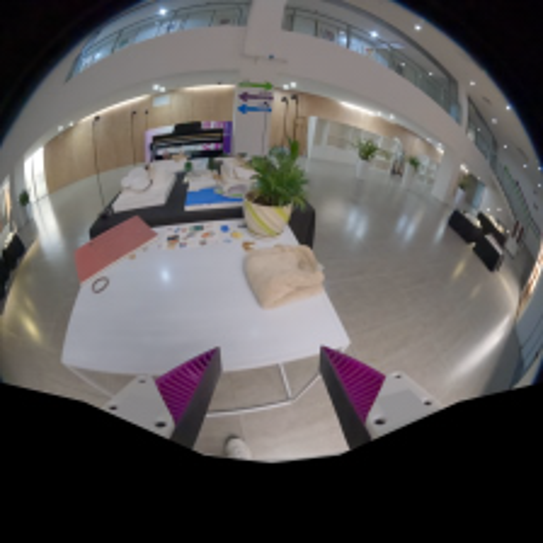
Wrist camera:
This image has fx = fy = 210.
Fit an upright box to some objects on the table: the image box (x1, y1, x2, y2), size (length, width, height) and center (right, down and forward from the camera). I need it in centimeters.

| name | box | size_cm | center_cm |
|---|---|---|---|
| beige folded cloth | [245, 245, 325, 308] | [20.2, 19.4, 6.6] | [3.2, -0.1, 61.9] |

